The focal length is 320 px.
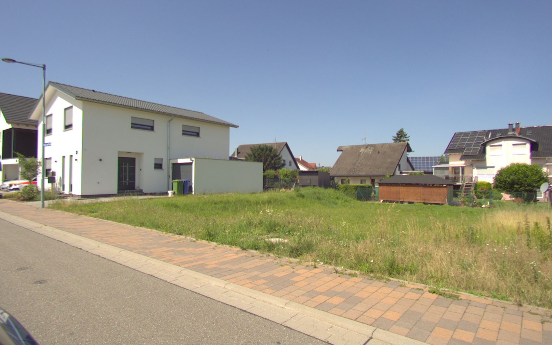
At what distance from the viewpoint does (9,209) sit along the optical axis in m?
14.4

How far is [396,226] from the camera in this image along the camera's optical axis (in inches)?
731

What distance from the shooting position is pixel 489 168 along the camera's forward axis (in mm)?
44714

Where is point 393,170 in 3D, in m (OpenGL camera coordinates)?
(19.10, 0.28, -52.48)

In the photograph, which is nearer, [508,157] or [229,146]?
[229,146]

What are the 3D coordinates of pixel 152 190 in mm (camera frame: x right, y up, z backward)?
(-8596, -1192, -21735)

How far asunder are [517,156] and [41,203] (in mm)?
51312

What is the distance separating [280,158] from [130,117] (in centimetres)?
3975

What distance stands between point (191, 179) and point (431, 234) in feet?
47.3

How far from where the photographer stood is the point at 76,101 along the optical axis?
1760cm

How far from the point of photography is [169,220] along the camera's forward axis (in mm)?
10081

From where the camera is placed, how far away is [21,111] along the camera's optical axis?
31.0 meters

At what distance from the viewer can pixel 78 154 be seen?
1842 centimetres

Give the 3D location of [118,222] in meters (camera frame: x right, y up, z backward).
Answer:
(-4.95, -1.52, -9.80)

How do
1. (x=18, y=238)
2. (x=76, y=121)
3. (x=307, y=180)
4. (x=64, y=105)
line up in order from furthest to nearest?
1. (x=307, y=180)
2. (x=64, y=105)
3. (x=76, y=121)
4. (x=18, y=238)

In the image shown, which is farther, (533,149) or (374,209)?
(533,149)

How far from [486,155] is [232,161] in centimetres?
3695

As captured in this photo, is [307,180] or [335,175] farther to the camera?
[335,175]

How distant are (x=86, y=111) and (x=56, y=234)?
1293 cm

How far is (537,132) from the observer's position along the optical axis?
45024mm

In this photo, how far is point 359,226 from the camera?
17.2 m

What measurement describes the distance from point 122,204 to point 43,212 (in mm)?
3024

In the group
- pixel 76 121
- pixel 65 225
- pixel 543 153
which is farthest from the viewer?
pixel 543 153
